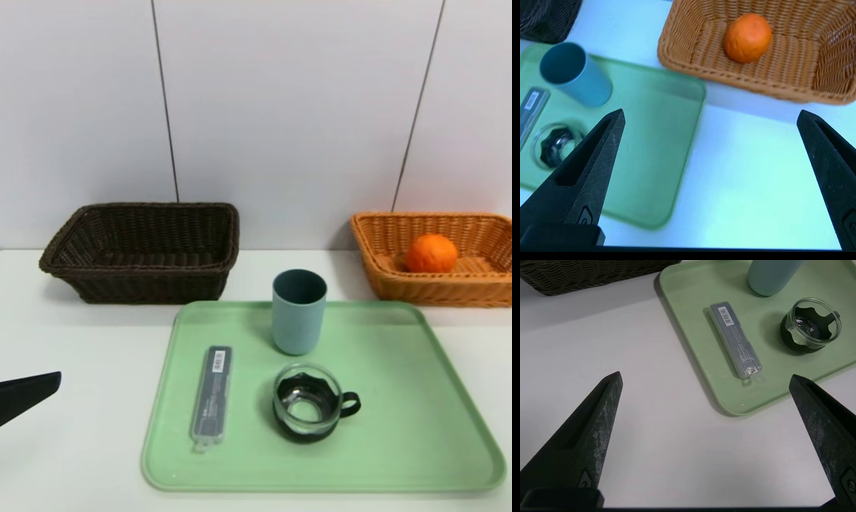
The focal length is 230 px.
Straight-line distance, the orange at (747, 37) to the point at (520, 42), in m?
Approx. 0.464 metres
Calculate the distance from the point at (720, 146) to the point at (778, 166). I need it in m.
Approx. 0.097 metres
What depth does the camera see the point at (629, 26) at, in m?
Approx. 0.469 metres
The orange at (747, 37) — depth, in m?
Approx. 0.345 metres
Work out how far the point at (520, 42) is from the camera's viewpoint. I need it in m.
Approx. 0.477 metres
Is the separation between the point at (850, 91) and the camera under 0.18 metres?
Nope
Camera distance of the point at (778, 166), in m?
Approx. 0.363 metres
